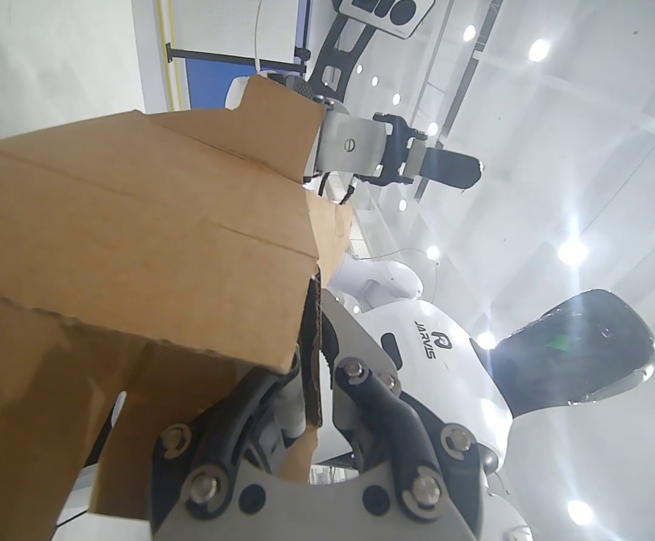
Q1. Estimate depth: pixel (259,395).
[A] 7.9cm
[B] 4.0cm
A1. A

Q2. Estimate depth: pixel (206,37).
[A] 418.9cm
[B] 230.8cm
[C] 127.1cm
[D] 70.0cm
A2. B

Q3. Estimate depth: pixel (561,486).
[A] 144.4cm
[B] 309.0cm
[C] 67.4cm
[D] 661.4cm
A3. B

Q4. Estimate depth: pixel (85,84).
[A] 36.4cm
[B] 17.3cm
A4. A

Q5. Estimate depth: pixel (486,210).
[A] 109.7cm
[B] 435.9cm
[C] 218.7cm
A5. B

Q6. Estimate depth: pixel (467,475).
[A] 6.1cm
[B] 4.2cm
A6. A

